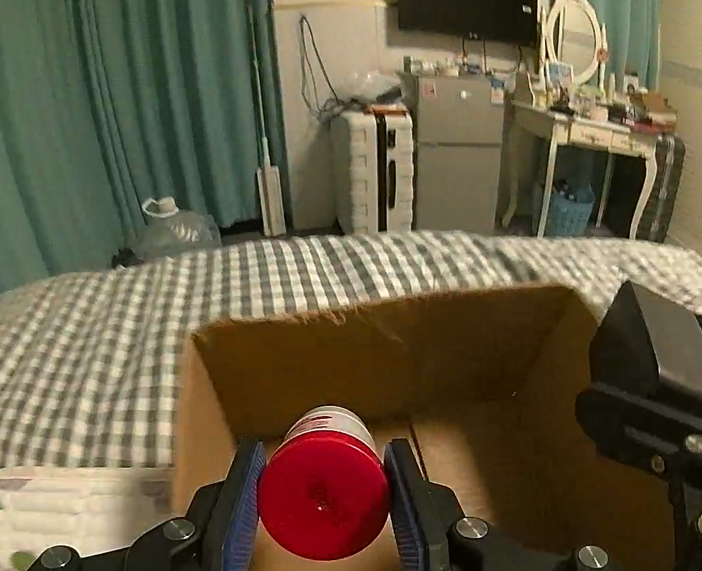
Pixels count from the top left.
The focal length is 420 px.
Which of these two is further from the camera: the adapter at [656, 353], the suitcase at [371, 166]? The suitcase
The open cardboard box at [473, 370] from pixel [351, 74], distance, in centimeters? 184.8 cm
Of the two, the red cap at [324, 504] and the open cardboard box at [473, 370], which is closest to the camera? The red cap
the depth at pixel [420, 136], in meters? 1.591 m
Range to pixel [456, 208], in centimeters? 178.8 cm
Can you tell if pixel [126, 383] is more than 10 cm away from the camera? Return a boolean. True
